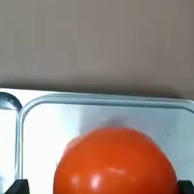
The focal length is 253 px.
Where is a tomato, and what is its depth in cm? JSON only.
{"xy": [115, 190], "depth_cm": 11.7}
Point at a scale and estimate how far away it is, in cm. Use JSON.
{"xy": [43, 139], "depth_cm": 19.5}
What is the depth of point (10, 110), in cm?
20.6
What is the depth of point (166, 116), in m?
0.196
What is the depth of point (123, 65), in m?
0.222
